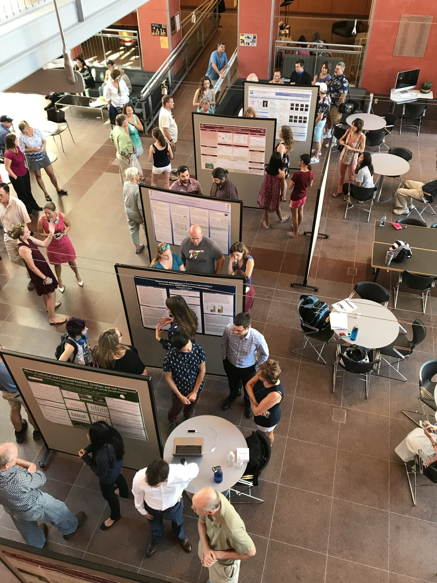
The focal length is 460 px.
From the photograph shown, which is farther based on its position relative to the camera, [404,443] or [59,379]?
[404,443]

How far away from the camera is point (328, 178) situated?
9000mm

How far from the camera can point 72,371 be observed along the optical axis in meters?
3.73

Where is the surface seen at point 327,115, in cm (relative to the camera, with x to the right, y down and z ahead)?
(230, -371, 965)

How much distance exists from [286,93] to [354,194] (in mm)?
2190

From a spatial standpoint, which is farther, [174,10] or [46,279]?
[174,10]

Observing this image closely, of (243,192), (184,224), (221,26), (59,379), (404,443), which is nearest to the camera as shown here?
(59,379)

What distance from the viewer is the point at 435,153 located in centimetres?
952

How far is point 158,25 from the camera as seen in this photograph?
11320 millimetres

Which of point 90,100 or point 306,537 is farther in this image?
point 90,100

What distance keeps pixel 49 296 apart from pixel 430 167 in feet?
24.7

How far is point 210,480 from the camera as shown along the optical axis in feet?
12.7

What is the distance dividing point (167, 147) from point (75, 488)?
17.2 ft

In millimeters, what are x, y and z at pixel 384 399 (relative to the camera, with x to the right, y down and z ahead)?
(1909, 1247, 5270)

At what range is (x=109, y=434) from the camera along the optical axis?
3658 mm

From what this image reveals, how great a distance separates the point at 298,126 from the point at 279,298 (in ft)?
12.0

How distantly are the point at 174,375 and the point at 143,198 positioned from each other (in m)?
2.52

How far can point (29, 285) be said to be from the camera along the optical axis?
6848 millimetres

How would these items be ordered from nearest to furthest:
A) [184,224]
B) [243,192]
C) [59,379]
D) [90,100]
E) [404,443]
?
[59,379], [404,443], [184,224], [243,192], [90,100]

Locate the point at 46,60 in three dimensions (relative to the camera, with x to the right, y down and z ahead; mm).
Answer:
(-1279, -1718, 3408)

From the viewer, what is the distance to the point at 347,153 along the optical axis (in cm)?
780

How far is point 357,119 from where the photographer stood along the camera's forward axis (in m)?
7.64

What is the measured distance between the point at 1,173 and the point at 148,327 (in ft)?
19.5
